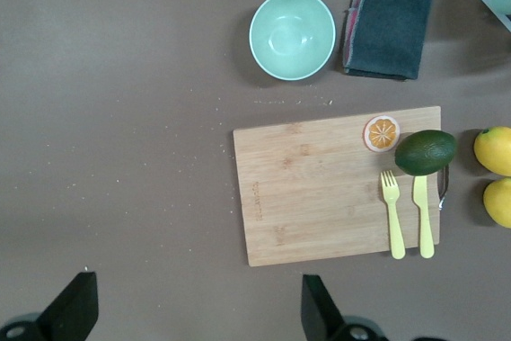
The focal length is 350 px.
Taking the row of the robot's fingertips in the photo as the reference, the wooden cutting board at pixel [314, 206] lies above it.
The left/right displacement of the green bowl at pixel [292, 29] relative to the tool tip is 4.4 inches to the right.
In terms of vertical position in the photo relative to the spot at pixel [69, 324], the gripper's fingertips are further up.
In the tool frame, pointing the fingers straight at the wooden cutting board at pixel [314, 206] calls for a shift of 6.3 inches to the right and 2.7 inches down.
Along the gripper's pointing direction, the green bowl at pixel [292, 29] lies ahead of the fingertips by 14.7 inches.
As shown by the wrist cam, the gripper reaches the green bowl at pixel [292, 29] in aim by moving up.
